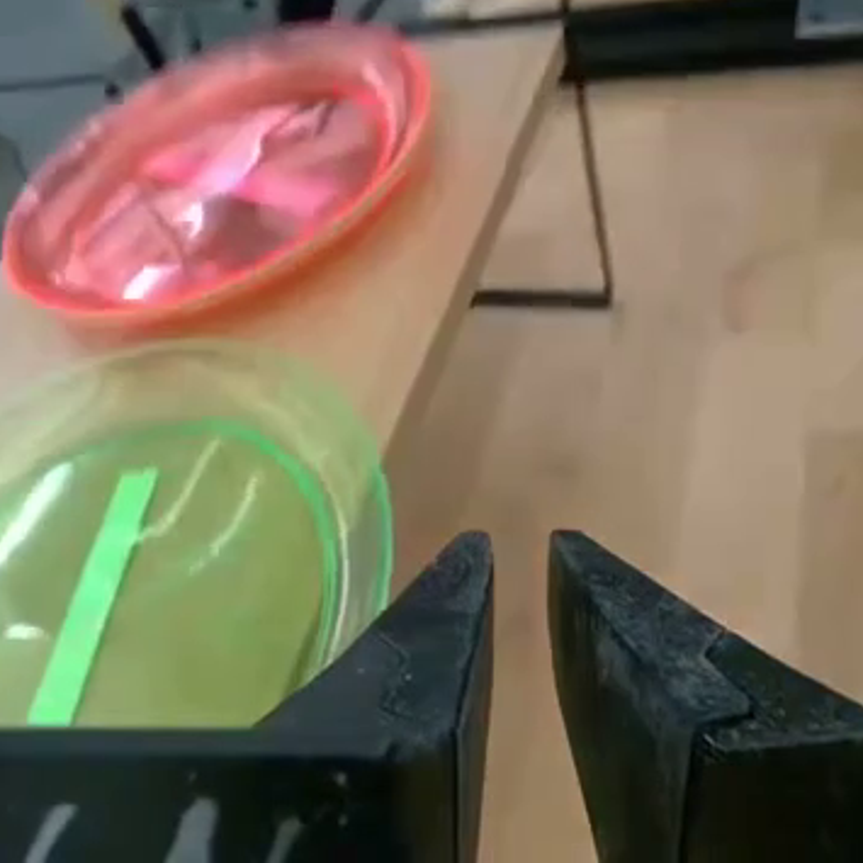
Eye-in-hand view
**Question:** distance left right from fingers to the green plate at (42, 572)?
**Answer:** Left by 119 mm.

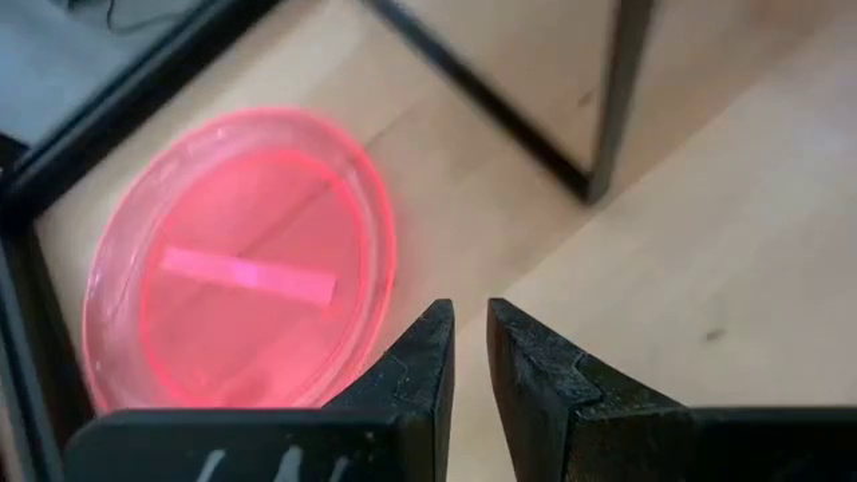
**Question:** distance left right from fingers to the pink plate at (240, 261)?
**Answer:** Left by 104 mm.

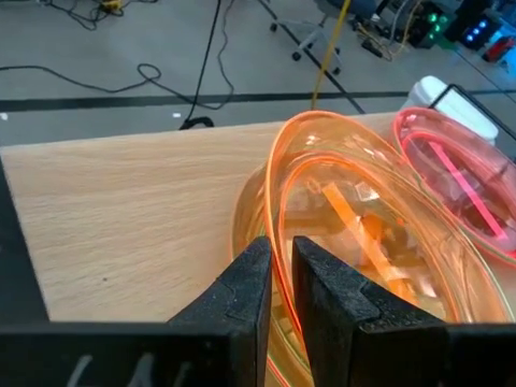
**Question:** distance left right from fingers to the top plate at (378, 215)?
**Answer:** Right by 63 mm.

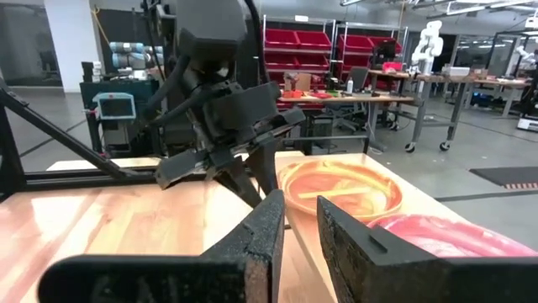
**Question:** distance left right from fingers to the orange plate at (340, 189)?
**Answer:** Right by 82 mm.

